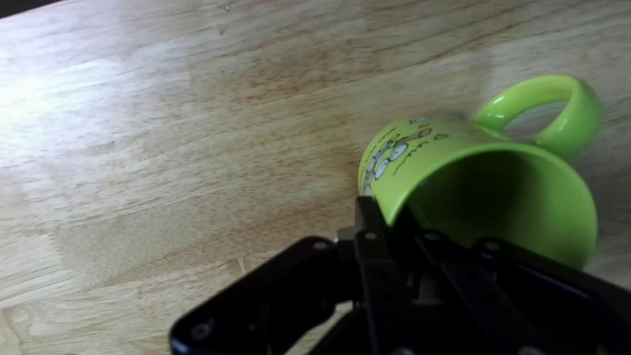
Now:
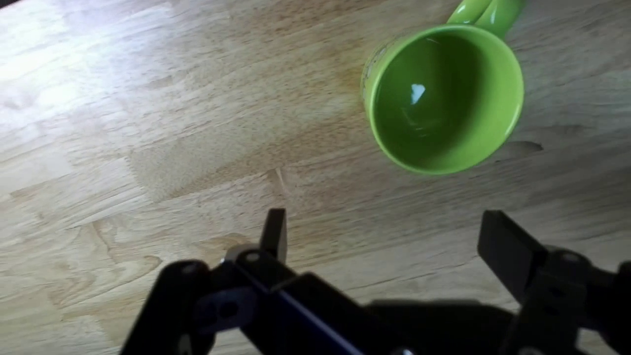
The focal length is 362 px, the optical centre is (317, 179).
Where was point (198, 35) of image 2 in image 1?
[151, 96]
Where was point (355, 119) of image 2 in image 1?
[337, 206]
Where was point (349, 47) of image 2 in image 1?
[334, 124]
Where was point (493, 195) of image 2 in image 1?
hidden
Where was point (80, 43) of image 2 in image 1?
[2, 96]
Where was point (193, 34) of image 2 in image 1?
[145, 95]
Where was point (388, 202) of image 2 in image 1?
hidden
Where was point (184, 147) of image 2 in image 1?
[124, 226]
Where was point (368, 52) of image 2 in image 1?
[356, 130]
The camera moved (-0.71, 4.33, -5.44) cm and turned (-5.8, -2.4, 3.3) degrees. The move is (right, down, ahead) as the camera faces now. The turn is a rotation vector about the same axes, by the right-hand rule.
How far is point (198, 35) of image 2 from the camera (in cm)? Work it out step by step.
In image 1: (151, 96)
Lens distortion: small
Corrected for the turn = (151, 96) rotated by (5.8, 2.4, -3.3) degrees = (159, 68)
Disparity in x = 159 − 198 = -39 px
Pixels from centre = 159 − 317 = -158 px
Depth = (focal length × move right − pixels from centre × move ahead) / disparity = (362 × (-0.71) − (-158) × (-5.44)) / (-39) = (-257.02 − 859.52) / (-39) = -1116.54 / (-39) = 28.6 cm
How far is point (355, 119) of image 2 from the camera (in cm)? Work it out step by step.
In image 1: (337, 206)
Lens distortion: small
Corrected for the turn = (337, 206) rotated by (5.8, 2.4, -3.3) degrees = (353, 168)
Disparity in y = 168 − 119 = 49 px
Pixels from centre = 168 − 179 = -11 px
Depth = (focal length × move down − pixels from centre × move ahead) / disparity = (362 × 4.33 − (-11) × (-5.44)) / 49 = (1567.46 − 59.84) / 49 = 1507.62 / 49 = 30.8 cm
